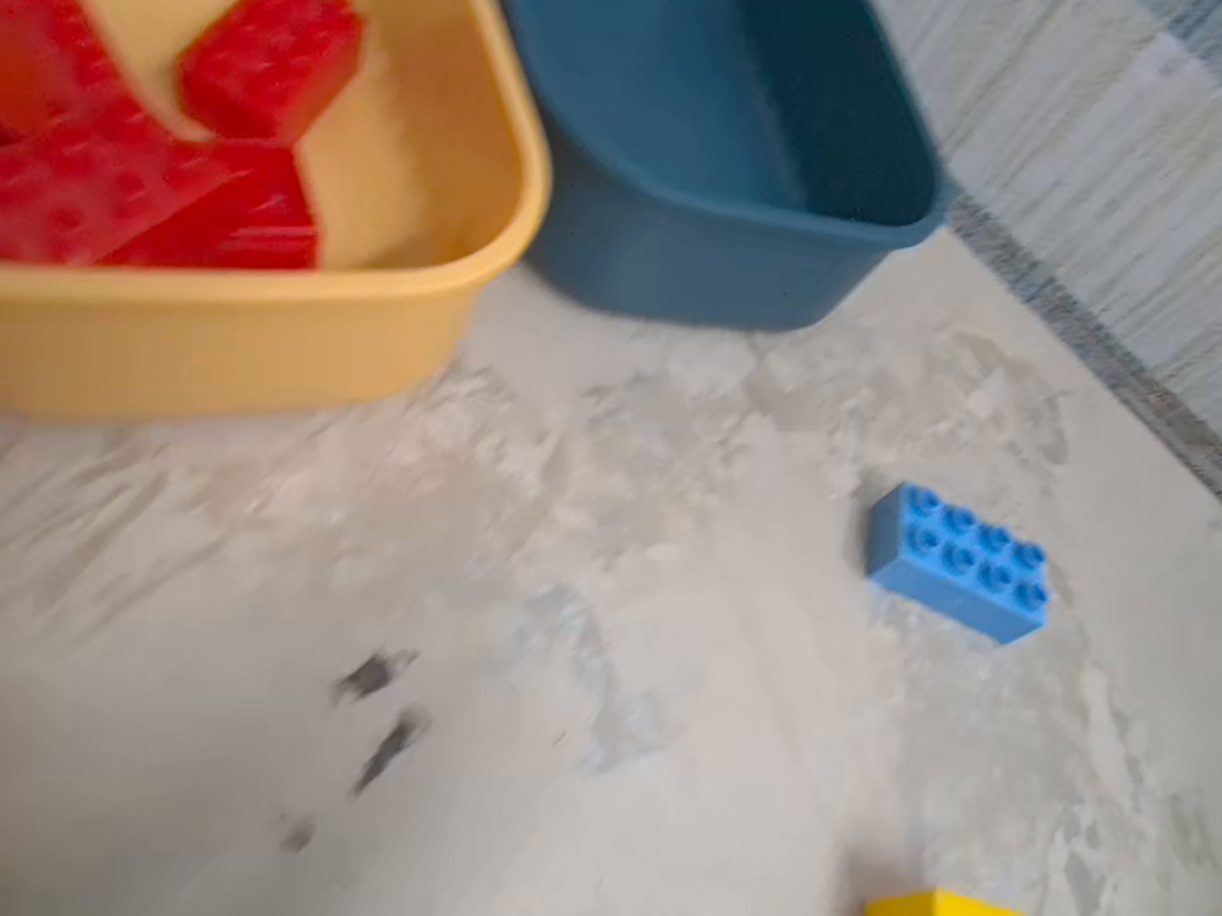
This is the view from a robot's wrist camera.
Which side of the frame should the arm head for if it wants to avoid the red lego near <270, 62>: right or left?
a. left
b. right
b. right
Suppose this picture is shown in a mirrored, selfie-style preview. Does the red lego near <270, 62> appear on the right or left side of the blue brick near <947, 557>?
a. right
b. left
a. right
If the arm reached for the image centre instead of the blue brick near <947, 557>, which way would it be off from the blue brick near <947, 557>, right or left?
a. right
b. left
b. left
